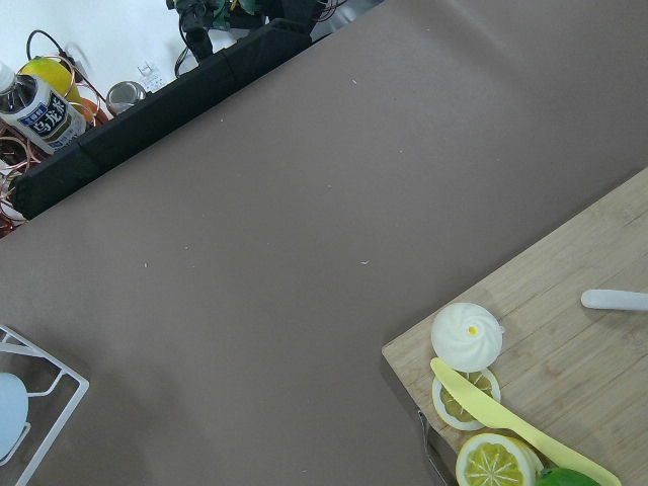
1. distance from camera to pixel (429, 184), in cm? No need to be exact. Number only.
50
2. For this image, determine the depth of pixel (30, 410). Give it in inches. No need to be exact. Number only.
18
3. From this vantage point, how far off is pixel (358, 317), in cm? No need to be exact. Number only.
46
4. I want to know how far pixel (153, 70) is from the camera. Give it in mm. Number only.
689
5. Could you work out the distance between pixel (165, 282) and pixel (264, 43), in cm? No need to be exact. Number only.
29
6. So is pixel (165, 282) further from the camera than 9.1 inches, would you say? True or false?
true
